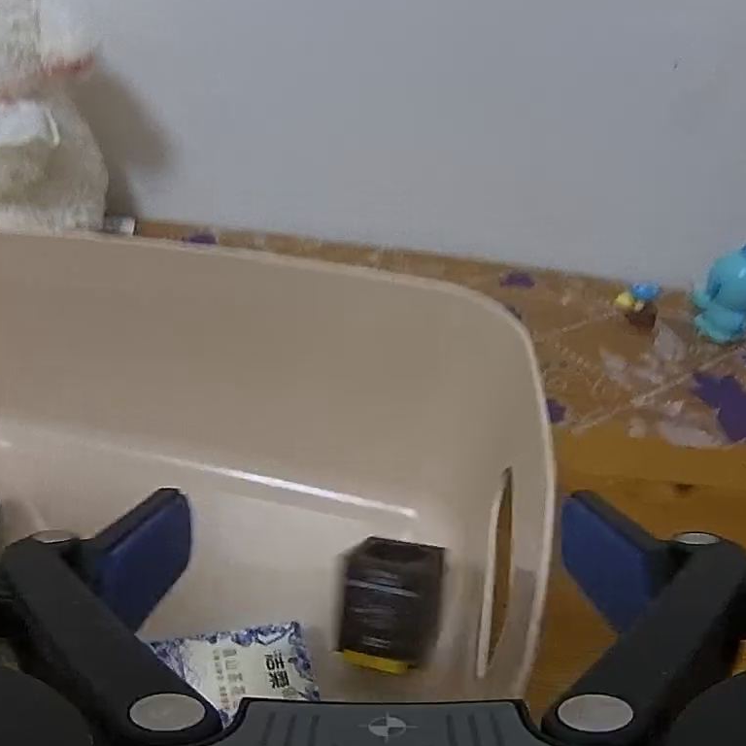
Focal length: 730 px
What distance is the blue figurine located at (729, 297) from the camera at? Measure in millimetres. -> 476
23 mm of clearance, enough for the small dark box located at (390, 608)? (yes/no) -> No.
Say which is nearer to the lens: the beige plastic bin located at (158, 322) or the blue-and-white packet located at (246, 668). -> blue-and-white packet
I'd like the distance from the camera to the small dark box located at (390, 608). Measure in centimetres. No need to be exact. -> 24
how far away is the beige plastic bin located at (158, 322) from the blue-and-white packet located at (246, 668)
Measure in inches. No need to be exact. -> 6
